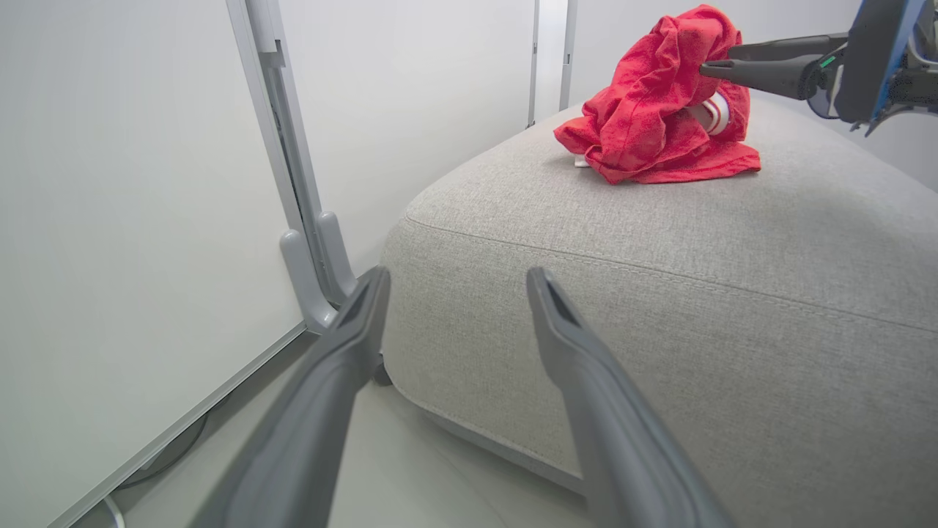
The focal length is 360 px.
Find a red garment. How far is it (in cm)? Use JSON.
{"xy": [652, 110], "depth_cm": 29.6}
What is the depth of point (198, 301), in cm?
45.4
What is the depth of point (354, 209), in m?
0.686
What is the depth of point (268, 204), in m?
0.520
